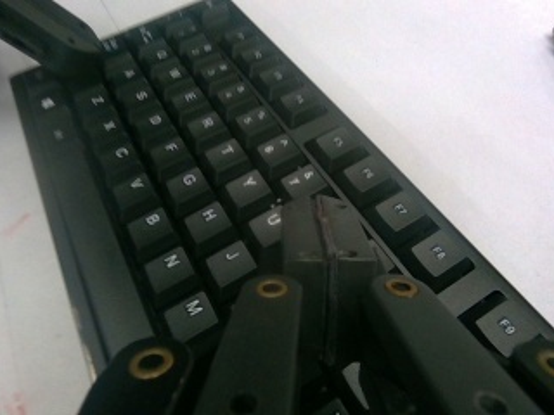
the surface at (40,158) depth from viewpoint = 165 millimetres
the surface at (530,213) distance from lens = 155 millimetres
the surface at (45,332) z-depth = 138 millimetres
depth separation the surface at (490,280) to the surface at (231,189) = 22 millimetres
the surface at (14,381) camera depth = 130 millimetres
